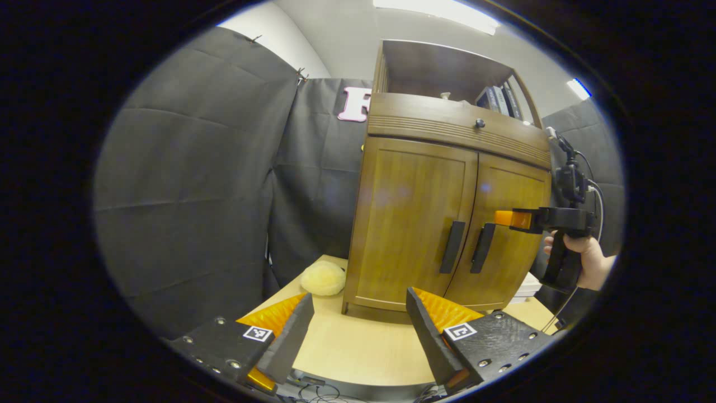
How far away does the point at (x=377, y=214) sit from the point where this was shot? (in millimetres) Use a full sentence. As far as I can tell, the point at (x=377, y=214) is 443 millimeters from the camera.
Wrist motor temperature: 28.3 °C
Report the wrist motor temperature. The wrist motor temperature is 28.3 °C.
How much extra distance from the camera does the point at (x=344, y=241) have compared with the shoe cabinet at (x=447, y=212)? (in millimetres) Use a full sentence. The point at (x=344, y=241) is farther from the camera than the shoe cabinet at (x=447, y=212) by 565 millimeters.
How far does the camera sit from the point at (x=330, y=255)? (in millimetres) Use a full sentence. The point at (x=330, y=255) sits 1011 millimeters from the camera.
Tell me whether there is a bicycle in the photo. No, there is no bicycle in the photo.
What is the distance between the camera and the point at (x=264, y=139)? (in millimetres) Use a full sentence. From where the picture was taken, the point at (x=264, y=139) is about 823 millimeters away.
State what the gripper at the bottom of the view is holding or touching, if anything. The gripper's jaws are open and it isn't holding anything.
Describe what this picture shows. A wrist-camera view shows an open gripper in front of a wooden cabinet with dark handles on a pale surface, with a pale yellow round object to its left and a hand holding another black device at the right.
